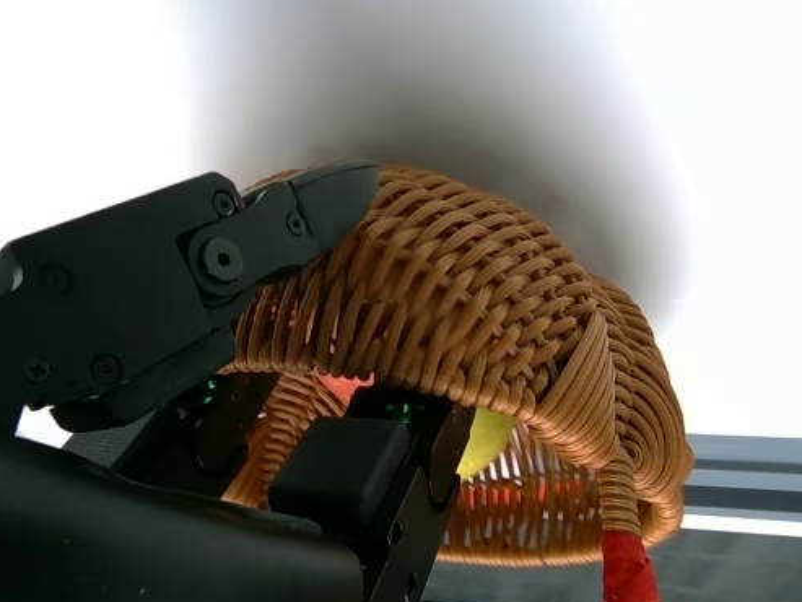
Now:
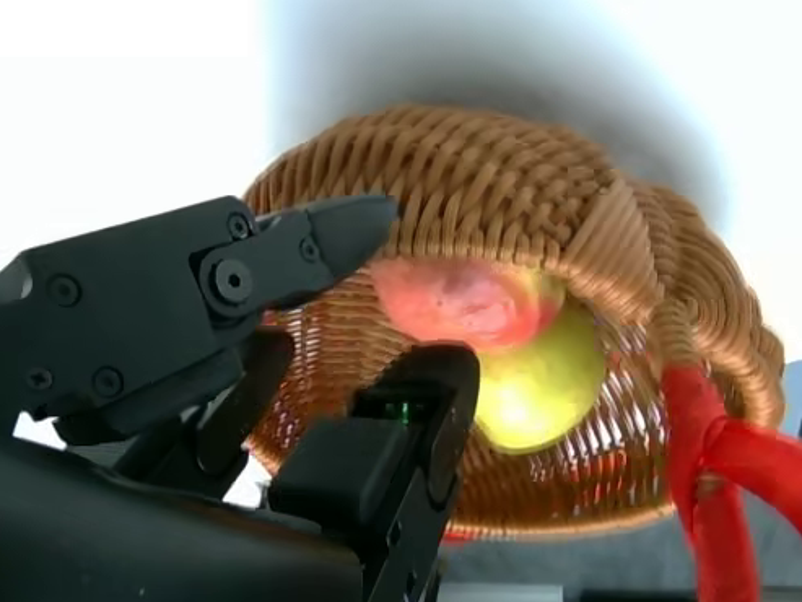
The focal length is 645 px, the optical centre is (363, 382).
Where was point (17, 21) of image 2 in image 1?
out of view
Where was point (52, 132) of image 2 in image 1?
out of view
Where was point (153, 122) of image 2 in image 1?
out of view
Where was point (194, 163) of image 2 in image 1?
out of view
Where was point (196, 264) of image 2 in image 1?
on the gripper
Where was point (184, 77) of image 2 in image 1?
out of view
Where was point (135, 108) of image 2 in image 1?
out of view
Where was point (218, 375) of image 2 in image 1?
on the gripper
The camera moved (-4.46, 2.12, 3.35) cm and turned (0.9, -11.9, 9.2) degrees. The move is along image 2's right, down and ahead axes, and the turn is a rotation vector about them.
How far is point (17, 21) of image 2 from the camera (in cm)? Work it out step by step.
In image 1: out of view, so can't triangulate
Depth ≈ 20.7 cm
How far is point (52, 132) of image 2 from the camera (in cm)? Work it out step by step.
In image 1: out of view, so can't triangulate
Depth ≈ 24.4 cm
